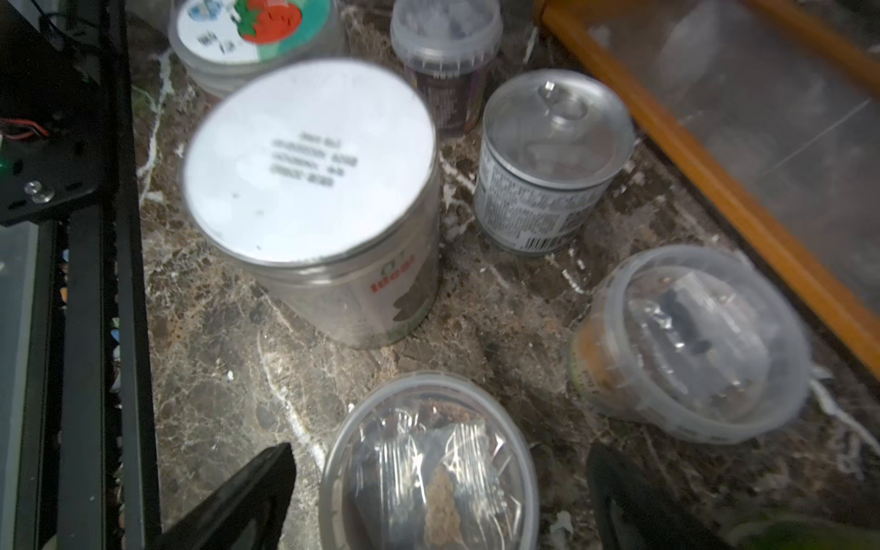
Question: Still short of the can seen at (557, 124) after the jaws advance 20 cm straight ahead?
Answer: No

Question: Left/right offset of the can seen at (557, 124) with respect to the end effector?
Answer: Right 6 cm

Question: Where is the can seen at (557, 124) vertically relative to where my hand is pointing, in the wrist camera image?
Answer: Up 8 cm

